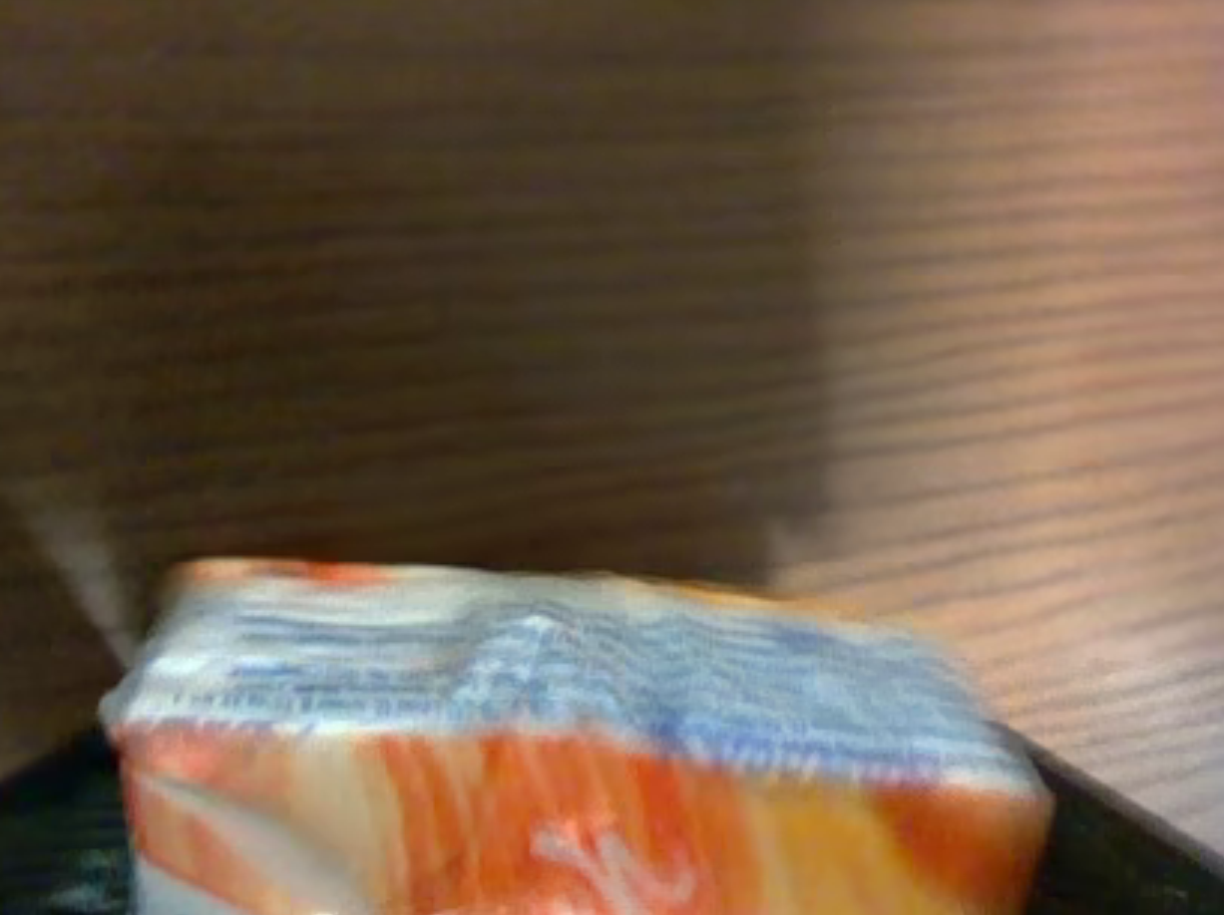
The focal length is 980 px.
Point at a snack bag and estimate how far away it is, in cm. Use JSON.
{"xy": [474, 769], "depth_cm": 6.8}
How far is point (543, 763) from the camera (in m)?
0.07
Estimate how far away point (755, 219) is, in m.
0.10
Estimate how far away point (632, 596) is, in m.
0.10
